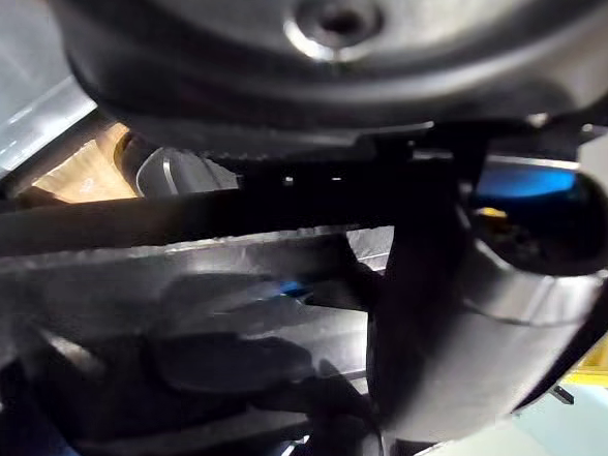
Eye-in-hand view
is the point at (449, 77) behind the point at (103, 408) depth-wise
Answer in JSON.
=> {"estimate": false}
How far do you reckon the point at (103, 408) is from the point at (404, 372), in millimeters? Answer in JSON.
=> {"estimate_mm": 92}
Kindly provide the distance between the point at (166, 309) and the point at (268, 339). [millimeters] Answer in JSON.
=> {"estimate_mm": 32}
